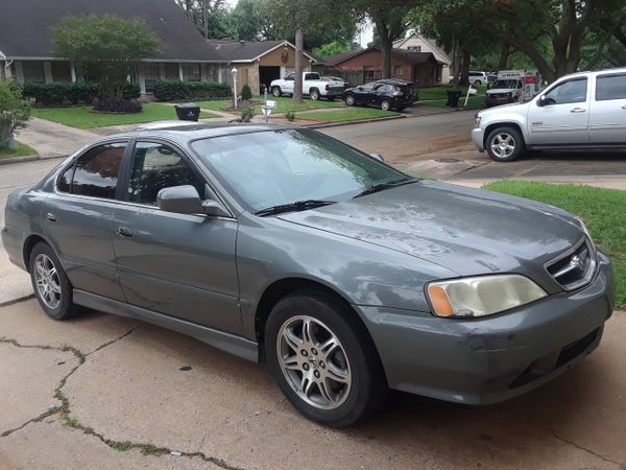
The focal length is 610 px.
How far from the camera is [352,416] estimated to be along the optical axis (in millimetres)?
3102

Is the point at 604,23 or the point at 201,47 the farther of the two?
the point at 201,47

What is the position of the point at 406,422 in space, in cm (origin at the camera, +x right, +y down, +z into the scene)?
(50, 100, 327)

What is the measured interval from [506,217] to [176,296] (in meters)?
2.05

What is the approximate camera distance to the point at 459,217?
342 centimetres

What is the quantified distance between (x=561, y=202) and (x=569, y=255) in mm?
4233

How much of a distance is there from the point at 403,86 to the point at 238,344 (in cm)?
3153

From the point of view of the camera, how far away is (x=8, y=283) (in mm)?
6145

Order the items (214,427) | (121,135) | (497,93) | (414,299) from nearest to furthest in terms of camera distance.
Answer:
(414,299) < (214,427) < (121,135) < (497,93)

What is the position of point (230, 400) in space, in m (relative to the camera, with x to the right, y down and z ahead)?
(-0.49, 0.98, 3.62)

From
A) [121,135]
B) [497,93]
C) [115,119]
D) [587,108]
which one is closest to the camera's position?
[121,135]

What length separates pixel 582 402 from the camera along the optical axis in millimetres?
3357

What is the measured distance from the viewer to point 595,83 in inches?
451

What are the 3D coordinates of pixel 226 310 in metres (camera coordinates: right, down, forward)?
(-0.50, 0.44, 3.58)

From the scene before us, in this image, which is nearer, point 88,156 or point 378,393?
point 378,393

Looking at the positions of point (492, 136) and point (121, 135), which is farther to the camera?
point (492, 136)

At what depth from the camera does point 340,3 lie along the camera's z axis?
23234 millimetres

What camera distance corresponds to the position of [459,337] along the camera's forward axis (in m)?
2.70

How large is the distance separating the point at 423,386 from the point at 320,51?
73.7m

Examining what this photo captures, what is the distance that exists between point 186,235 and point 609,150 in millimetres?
10833

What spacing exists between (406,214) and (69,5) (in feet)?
124

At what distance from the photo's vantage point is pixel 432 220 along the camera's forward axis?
3.35m

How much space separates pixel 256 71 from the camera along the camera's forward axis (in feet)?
148
